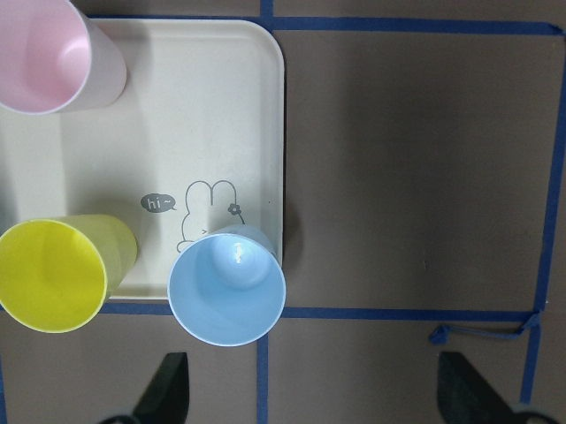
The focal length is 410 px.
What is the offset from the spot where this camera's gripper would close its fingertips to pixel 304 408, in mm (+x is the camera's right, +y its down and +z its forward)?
(5, 121, 214)

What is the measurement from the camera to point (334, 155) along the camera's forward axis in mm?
336

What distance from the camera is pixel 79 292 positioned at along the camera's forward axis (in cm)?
31.3

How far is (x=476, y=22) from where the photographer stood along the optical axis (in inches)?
12.49

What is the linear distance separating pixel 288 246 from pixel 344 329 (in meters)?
0.09

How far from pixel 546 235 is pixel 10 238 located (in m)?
0.41

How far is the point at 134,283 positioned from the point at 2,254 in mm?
109

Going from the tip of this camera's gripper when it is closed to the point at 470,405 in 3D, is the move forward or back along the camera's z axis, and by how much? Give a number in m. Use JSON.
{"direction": "back", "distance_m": 0.040}

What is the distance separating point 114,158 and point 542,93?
13.72 inches

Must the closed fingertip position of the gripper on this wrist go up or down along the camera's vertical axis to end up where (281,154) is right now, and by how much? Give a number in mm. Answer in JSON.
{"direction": "up", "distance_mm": 105}

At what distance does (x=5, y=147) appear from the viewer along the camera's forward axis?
33.2 cm

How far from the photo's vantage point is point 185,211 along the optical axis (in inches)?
13.50

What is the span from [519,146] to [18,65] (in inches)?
14.93

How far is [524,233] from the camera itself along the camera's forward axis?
1.135 feet

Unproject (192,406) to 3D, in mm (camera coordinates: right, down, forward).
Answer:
(-85, 176, 374)

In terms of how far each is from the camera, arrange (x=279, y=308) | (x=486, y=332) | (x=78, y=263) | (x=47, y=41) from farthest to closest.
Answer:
(x=486, y=332) > (x=78, y=263) > (x=47, y=41) > (x=279, y=308)

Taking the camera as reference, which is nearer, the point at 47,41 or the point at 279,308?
the point at 279,308

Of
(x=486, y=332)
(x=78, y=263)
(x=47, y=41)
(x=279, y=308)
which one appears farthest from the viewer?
(x=486, y=332)

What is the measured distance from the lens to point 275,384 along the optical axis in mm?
370

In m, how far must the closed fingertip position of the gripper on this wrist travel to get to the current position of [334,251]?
0.19

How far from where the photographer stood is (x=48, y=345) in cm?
36.4

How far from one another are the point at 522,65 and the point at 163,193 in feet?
1.00

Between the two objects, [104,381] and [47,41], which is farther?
[104,381]

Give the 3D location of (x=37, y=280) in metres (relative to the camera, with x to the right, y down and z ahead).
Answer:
(-0.179, 0.048, 0.297)

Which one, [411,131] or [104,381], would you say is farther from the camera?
[104,381]

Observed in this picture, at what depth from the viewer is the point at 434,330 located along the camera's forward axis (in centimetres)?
36.1

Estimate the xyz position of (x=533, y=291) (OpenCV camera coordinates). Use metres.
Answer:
(0.216, 0.068, 0.355)
